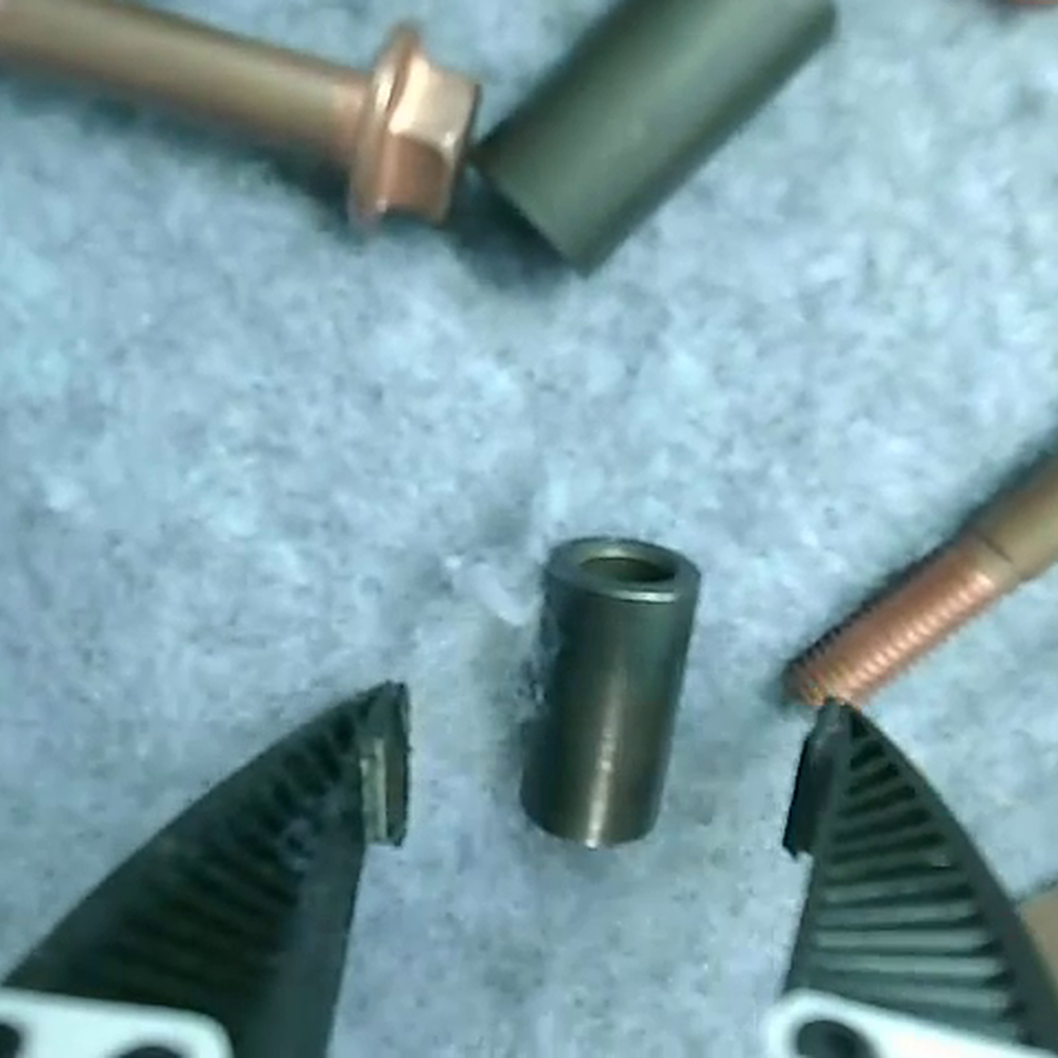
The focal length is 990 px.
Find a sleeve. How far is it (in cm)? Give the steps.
Pixel: (611, 691)
Opposite edges: (578, 843), (629, 539)
Size in pixels = sqrt((629 - 578)**2 + (843 - 539)**2) = 308 px
Real size ~ 3.7 cm
Depth = focal length * real size / size in pixels = 990 * 3.7 / 308 = 11.9 cm
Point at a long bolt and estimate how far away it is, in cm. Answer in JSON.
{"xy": [173, 67], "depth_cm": 9.7}
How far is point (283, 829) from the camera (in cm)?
9.9
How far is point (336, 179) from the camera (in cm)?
10.8
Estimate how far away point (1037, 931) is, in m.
0.135
